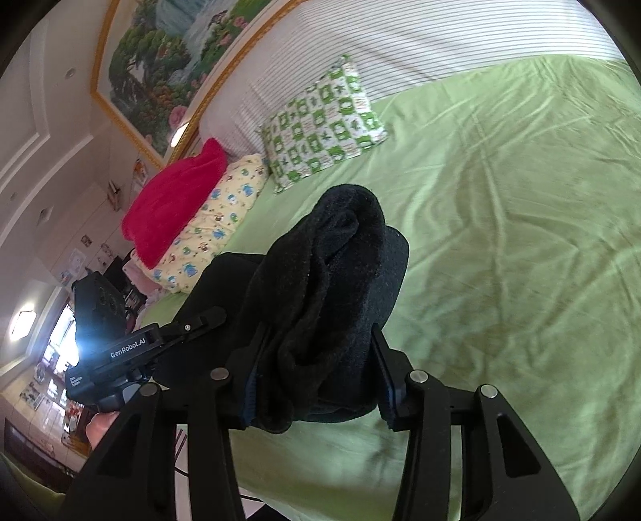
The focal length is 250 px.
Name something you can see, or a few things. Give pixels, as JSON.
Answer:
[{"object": "headboard", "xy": [441, 44]}]

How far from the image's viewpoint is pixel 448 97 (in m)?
0.345

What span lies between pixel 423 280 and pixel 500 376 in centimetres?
11.7

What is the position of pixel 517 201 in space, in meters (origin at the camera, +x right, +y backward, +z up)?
(0.188, -0.170, 0.059)

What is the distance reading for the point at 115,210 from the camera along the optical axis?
2.038 m

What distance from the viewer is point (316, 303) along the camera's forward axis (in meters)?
0.097

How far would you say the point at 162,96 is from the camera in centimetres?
82.5

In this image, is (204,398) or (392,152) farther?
(392,152)

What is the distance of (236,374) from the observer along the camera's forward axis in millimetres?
76

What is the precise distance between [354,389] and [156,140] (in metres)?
1.606

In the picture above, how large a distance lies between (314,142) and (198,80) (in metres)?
0.745

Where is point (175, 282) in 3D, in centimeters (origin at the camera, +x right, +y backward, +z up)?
(-36.4, -55.0, -4.7)

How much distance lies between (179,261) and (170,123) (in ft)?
3.027

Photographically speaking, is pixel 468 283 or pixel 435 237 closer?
pixel 468 283

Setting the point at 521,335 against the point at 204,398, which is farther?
the point at 521,335

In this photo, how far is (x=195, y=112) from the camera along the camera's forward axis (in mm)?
867

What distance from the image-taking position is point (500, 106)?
257mm

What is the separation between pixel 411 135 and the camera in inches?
15.29
